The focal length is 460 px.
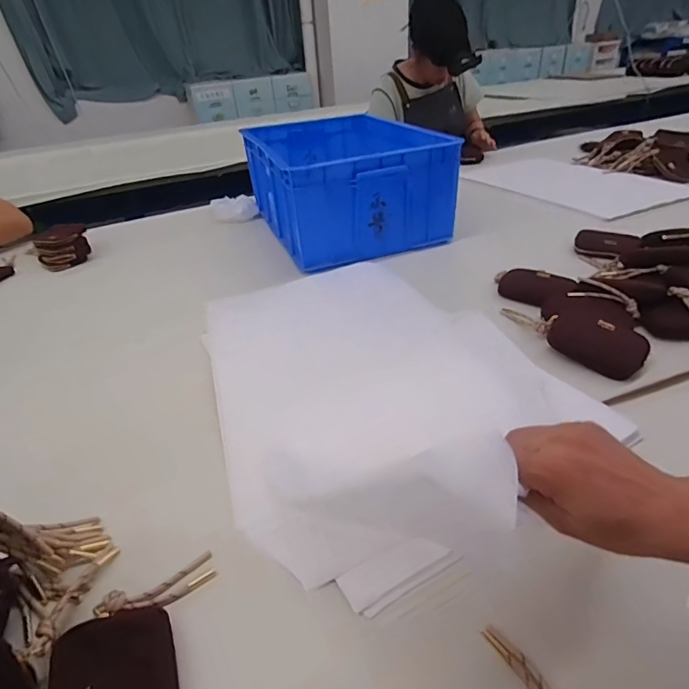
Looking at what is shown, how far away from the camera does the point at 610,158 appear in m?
1.482

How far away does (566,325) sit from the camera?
0.647m

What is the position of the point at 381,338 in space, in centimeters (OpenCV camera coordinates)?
(5.6, -0.9, 68.7)

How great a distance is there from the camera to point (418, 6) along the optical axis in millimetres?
1472

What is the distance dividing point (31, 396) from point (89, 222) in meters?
2.096

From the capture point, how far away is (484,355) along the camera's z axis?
593 millimetres

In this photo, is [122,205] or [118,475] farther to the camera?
[122,205]

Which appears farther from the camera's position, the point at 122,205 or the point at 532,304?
the point at 122,205

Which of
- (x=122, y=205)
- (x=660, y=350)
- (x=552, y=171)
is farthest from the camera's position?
(x=122, y=205)

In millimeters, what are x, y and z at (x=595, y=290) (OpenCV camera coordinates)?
(392, -85, 712)

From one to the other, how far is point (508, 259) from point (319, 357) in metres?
0.536

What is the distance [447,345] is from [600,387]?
0.664 feet

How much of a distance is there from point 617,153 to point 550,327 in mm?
1163

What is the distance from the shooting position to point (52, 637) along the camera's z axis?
1.145 ft

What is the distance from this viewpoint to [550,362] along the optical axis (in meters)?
0.642

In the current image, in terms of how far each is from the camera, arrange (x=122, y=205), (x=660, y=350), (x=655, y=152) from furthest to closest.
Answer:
(x=122, y=205), (x=655, y=152), (x=660, y=350)

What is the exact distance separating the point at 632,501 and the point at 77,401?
667 mm

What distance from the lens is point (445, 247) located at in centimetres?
99.6

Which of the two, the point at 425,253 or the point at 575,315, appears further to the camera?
the point at 425,253

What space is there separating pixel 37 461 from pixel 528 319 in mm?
695

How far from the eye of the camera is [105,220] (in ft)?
8.090

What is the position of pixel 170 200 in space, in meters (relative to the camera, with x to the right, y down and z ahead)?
(-1.015, -0.838, 2.662)

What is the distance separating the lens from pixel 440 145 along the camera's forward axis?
870 millimetres
